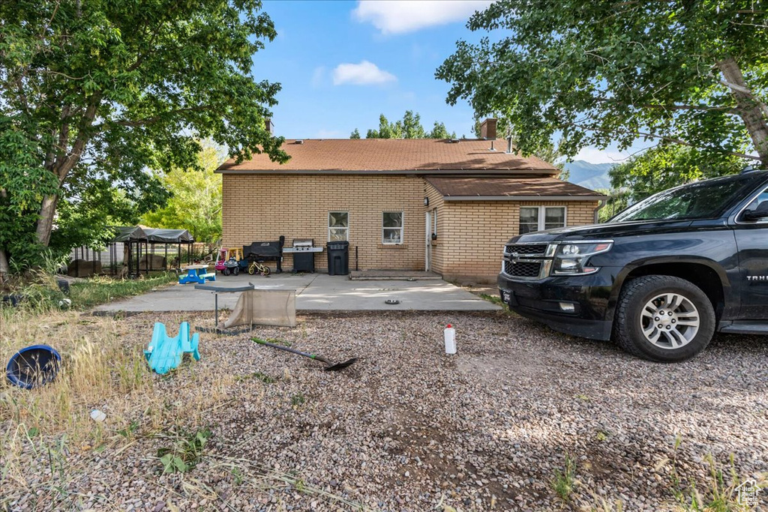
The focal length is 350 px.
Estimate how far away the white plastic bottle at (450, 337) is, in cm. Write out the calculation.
Opposite edges: (449, 324), (451, 354)
Real size ≈ 32.2 cm
Apparent size = √((451 − 449)² + (354 − 324)²) = 30 px
Depth = focal length × real size ÷ apparent size = 350 × 32.2 ÷ 30 = 375.7 cm
